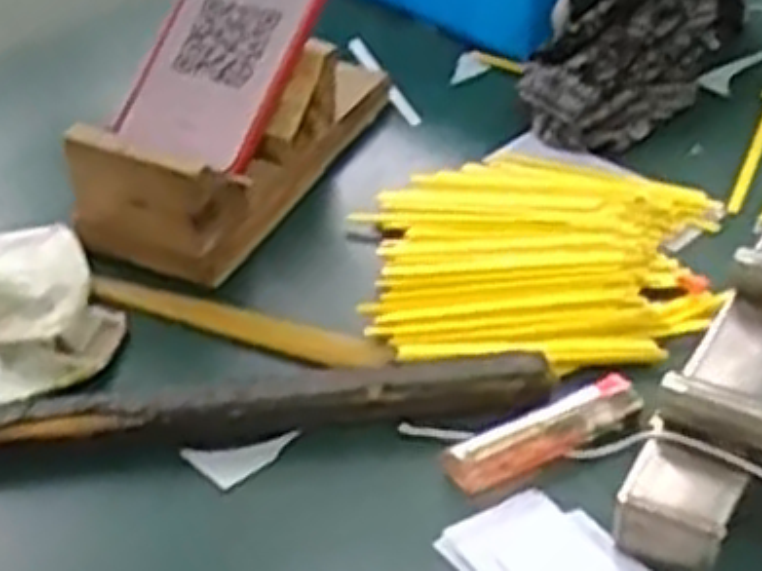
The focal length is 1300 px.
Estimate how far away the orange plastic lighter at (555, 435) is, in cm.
52.0
